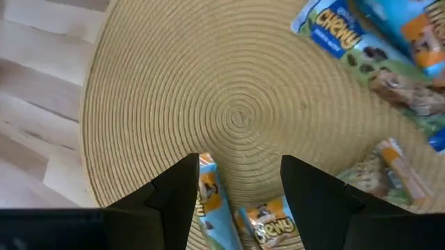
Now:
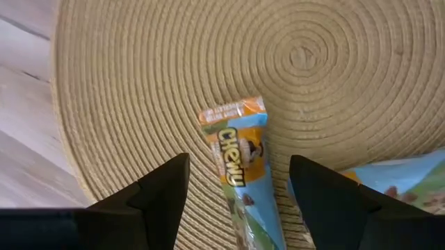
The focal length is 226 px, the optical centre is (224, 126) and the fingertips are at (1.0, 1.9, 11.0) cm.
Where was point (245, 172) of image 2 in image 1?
[204, 206]
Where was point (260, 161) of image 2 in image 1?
[215, 196]
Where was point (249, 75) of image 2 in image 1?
[206, 134]
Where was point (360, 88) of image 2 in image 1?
[281, 136]
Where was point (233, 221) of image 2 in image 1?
[205, 241]
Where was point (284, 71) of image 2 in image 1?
[229, 129]
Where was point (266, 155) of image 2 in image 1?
[222, 191]
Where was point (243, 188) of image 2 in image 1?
[204, 217]
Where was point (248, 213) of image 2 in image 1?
[210, 235]
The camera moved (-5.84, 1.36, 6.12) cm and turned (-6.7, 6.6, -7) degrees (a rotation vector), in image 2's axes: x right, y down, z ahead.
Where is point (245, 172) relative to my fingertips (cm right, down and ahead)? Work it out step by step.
Match in image 1: (204, 206)
Lens distortion: small
With the camera's turn undone = (204, 206) rotated by (6.7, -6.6, 7) degrees = (171, 174)
Parallax in x = 171 - 245 = -74 px
Pixels from centre = 171 - 224 = -53 px
Depth = (focal length · move right - pixels from centre · move ahead) / parallax = (226 · (-5.84) - (-53) · 6.12) / (-74) = (-1319.84 - (-324.36)) / (-74) = -995.48 / (-74) = 13.5 cm
Right of the camera = (x - centre x) · depth / focal length = (245 - 224) · 13.5 / 226 = 1.3 cm
Down from the camera = (y - centre y) · depth / focal length = (172 - 126) · 13.5 / 226 = 2.7 cm
From the fingertips = (right, down, depth) - fingertips = (1.3, 2.7, 13.5) - (1.0, 1.9, 11.0) = (0.3, 0.8, 2.5) cm
Between the fingers? no
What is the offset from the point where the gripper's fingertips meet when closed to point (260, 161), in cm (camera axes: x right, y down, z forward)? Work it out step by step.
Match in image 1: (215, 196)
Lens distortion: small
With the camera's turn undone = (215, 196) rotated by (6.7, -6.6, 7) degrees = (183, 166)
Parallax in x = 183 - 260 = -77 px
Pixels from centre = 183 - 224 = -41 px
Depth = (focal length · move right - pixels from centre · move ahead) / parallax = (226 · (-5.84) - (-41) · 6.12) / (-77) = (-1319.84 - (-250.92)) / (-77) = -1068.92 / (-77) = 13.9 cm
Right of the camera = (x - centre x) · depth / focal length = (260 - 224) · 13.9 / 226 = 2.2 cm
Down from the camera = (y - centre y) · depth / focal length = (161 - 126) · 13.9 / 226 = 2.2 cm
From the fingertips = (right, down, depth) - fingertips = (2.2, 2.2, 13.9) - (1.0, 1.9, 11.0) = (1.2, 0.3, 2.9) cm
Between the fingers? no
